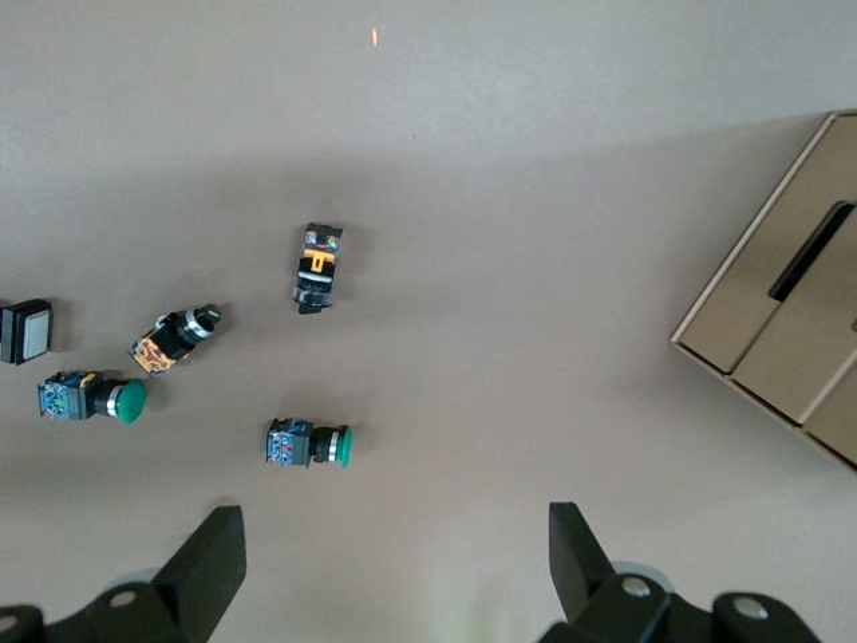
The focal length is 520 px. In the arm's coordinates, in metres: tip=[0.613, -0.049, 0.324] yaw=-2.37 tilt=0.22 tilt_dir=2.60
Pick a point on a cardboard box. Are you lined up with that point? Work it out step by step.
Cardboard box: pixel (790, 336)
Going straight down, the gripper lands at: (395, 275)
Error right in the picture: about 0.297 m
Error up in the picture: about -0.030 m
Picture right, in the arm's axes = (cos(yaw), sin(yaw)) = (cos(-2.37), sin(-2.37)) = (-0.717, -0.697)
Picture up, in the arm's axes = (-sin(yaw), cos(yaw)) = (0.697, -0.717)
Move = error right * picture right + error up * picture up = 0.297 * (-0.717, -0.697) + (-0.030) * (0.697, -0.717) = (-0.234, -0.185) m
New position = tip + move = (0.613, -0.049) + (-0.234, -0.185) = (0.379, -0.234) m
Length of the move = sqrt((-0.234)^2 + (-0.185)^2) = 0.298 m
Lined up (within 0.02 m)? 0.298 >= 0.02, so no
